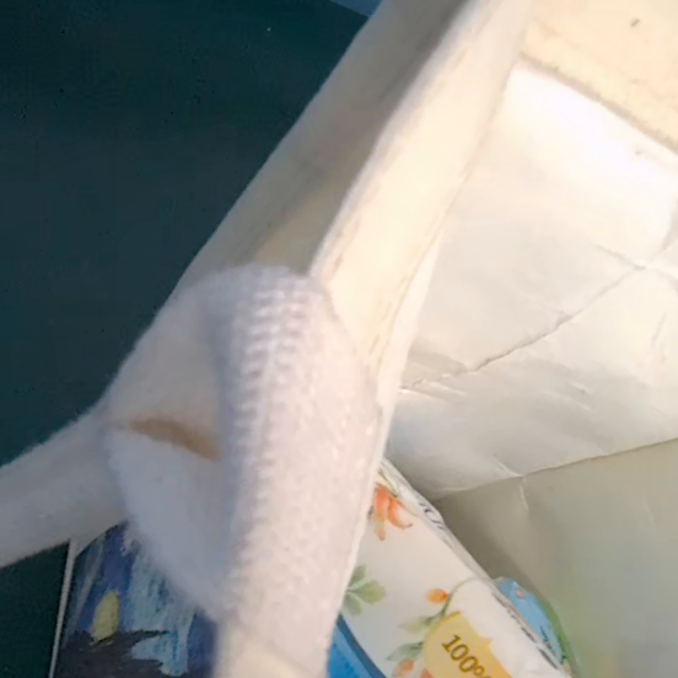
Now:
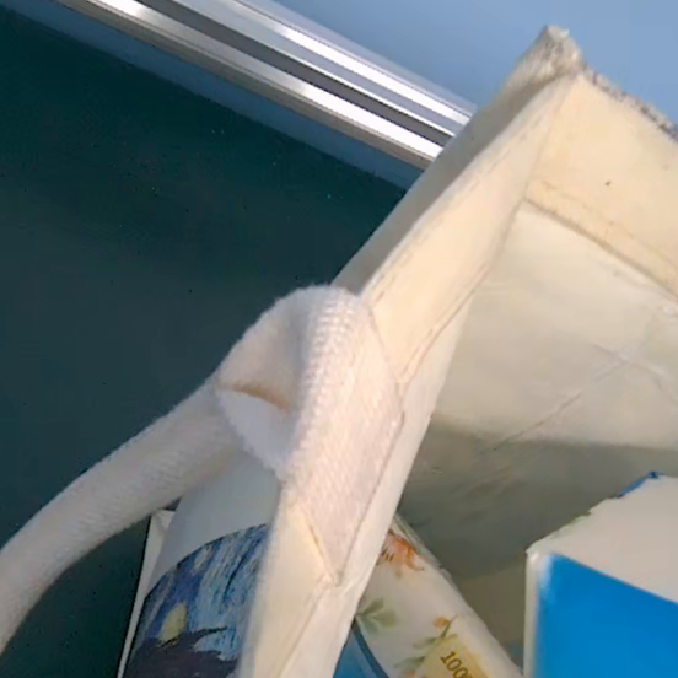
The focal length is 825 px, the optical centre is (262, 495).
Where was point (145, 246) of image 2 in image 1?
[49, 111]
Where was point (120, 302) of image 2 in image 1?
[25, 185]
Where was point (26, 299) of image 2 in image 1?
out of view
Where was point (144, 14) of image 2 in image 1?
out of view
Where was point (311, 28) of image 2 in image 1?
out of view
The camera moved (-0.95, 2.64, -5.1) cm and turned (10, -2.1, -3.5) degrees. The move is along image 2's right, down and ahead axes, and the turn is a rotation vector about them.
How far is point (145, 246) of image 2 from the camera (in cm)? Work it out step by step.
Match in image 1: (49, 111)
Lens distortion: small, but non-square pixels can throw off triangulation
Depth by eye ≈ 44.0 cm
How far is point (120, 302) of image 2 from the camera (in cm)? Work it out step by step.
Match in image 1: (25, 185)
Lens distortion: small, but non-square pixels can throw off triangulation
Depth by eye ≈ 42.5 cm
